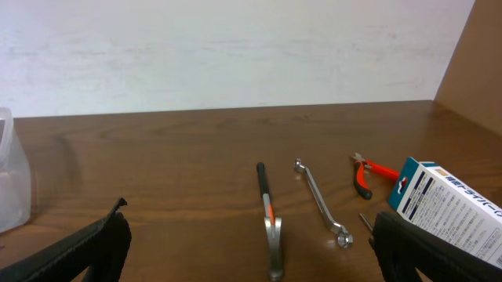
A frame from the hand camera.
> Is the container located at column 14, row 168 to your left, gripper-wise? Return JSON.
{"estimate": true}
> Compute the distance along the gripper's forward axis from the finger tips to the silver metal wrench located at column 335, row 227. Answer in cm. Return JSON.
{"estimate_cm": 16}
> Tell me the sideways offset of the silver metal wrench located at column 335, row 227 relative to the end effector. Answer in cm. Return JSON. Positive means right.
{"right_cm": 10}
